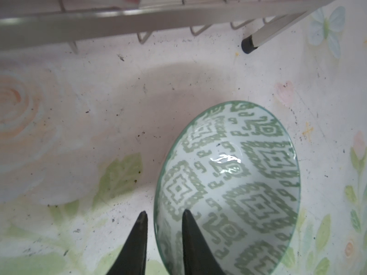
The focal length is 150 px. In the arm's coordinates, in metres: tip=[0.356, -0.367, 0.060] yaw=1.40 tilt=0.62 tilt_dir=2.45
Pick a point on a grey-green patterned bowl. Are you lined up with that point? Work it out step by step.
Grey-green patterned bowl: at (237, 181)
Going straight down, the gripper lands at: (147, 197)
Error right in the image ≈ 0.079 m
Error up in the image ≈ 0.012 m
Image right, in the arm's axes = (cos(yaw), sin(yaw)) = (cos(1.40), sin(1.40)) = (0.170, 0.985)
Image up, in the arm's axes = (-sin(yaw), cos(yaw)) = (-0.985, 0.170)
Move = error right × image right + error up × image up = 0.079 × (0.170, 0.985) + 0.012 × (-0.985, 0.170) = (0.002, 0.080) m
New position = tip + move = (0.356, -0.367) + (0.002, 0.080) = (0.358, -0.287) m
Length of the move = √(0.002² + 0.080²) = 0.080 m
Lined up (within 0.02 m)? 0.080 ≥ 0.02, so no
